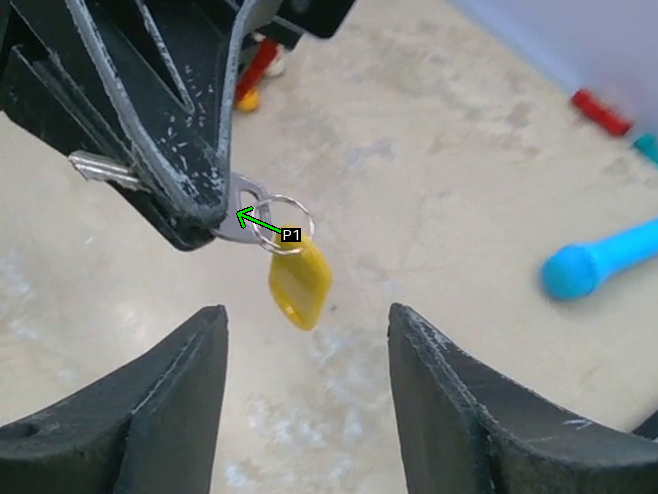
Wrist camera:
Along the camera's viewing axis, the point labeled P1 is 0.160m out.
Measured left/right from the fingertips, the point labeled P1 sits 0.017m to the left.
